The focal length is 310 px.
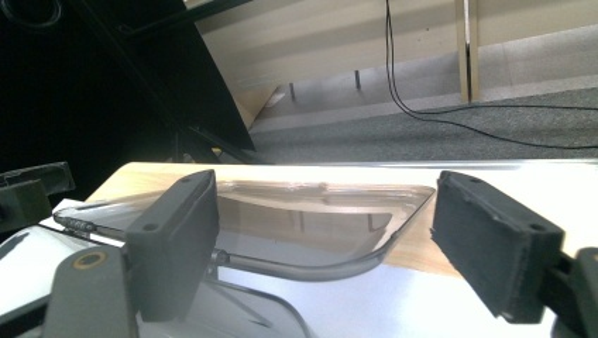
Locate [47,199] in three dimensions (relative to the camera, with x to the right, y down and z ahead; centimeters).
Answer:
(-14.7, 1.8, 17.8)

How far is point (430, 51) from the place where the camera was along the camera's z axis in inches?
45.64

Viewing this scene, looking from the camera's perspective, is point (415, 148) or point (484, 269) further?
point (415, 148)

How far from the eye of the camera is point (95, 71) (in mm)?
1224

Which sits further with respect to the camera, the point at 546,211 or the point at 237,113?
the point at 237,113

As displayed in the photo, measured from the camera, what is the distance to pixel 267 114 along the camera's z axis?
6.274 feet

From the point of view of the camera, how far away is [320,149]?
57.22 inches

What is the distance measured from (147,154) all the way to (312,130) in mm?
808

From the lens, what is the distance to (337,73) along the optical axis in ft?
4.479

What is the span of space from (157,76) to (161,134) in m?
0.290

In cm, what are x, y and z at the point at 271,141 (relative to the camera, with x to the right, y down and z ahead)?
(-14.7, -14.7, 167.8)

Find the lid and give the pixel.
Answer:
(303, 217)

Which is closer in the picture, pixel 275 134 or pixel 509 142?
pixel 509 142

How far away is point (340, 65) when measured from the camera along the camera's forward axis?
1.328 metres

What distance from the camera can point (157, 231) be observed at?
0.214ft

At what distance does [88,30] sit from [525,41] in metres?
1.876

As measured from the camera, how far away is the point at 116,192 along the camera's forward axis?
0.438m

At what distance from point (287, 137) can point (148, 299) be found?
1588 mm
